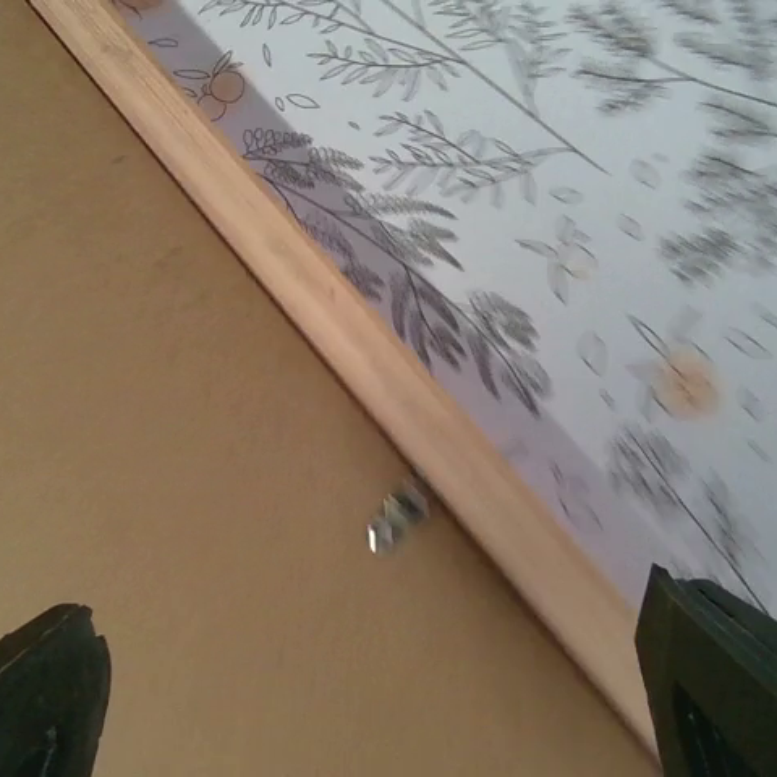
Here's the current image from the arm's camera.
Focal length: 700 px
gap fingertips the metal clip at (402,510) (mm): 72
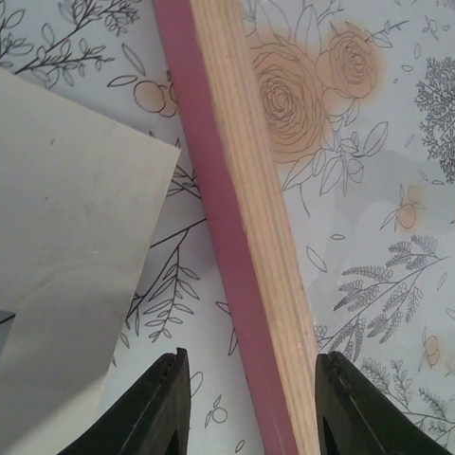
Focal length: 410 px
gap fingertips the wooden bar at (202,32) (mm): 85
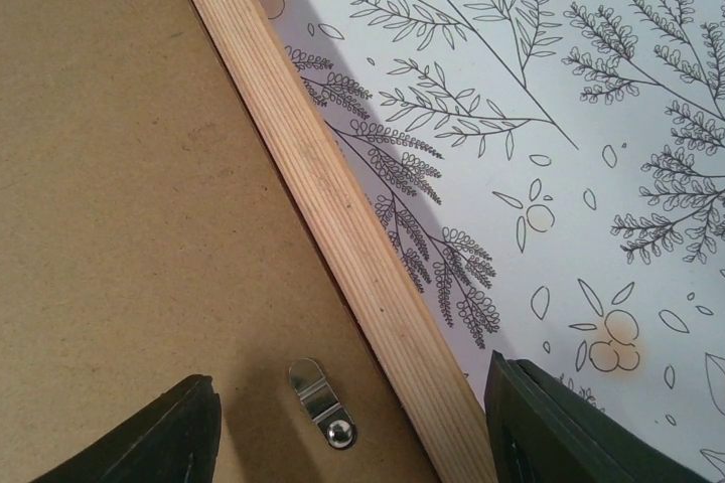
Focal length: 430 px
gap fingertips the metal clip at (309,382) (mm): 19
